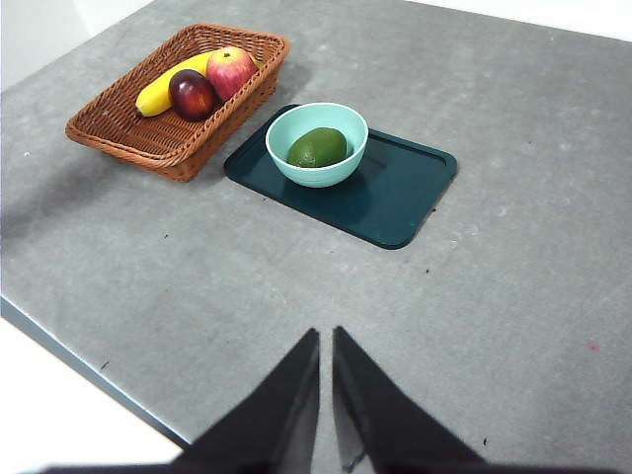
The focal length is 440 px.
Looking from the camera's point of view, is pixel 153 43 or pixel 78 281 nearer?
pixel 78 281

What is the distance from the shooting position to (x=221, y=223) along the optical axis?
0.529 metres

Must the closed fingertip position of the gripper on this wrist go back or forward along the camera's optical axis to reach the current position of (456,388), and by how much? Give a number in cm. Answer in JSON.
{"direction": "forward", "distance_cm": 26.3}

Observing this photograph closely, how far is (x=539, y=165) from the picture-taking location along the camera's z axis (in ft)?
1.767

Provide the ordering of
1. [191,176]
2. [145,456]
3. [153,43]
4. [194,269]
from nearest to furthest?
[145,456] < [194,269] < [191,176] < [153,43]

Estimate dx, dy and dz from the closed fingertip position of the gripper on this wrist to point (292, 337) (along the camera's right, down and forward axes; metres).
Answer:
(-0.031, 0.069, 0.307)

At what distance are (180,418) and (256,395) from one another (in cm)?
35.2

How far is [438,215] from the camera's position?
507mm

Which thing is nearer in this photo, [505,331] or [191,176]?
[505,331]

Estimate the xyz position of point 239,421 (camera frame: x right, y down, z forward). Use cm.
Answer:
(-1.5, 3.2, 7.7)

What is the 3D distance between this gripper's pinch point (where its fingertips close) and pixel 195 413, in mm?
321

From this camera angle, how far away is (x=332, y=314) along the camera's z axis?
1.449 feet

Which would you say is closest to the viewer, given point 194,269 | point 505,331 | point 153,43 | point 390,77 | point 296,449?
point 296,449

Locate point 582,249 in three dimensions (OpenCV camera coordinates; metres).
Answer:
(0.266, 0.014, 0.462)

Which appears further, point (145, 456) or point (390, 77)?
point (390, 77)

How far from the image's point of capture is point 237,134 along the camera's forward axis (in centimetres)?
63.0

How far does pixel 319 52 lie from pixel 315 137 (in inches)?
11.45

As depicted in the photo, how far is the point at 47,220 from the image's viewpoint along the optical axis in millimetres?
558

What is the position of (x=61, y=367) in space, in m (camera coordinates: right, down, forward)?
(-0.254, 0.128, 0.434)

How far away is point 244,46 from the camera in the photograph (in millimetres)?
687

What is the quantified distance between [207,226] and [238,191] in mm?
64

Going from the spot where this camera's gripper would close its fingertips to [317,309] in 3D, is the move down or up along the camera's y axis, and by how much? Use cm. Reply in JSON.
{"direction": "down", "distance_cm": 4.5}

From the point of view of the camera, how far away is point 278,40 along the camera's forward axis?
2.124 ft

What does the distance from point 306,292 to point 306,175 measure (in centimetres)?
13.4

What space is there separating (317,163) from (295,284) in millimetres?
146

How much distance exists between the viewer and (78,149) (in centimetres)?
64.1

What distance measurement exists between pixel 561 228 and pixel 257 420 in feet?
1.590
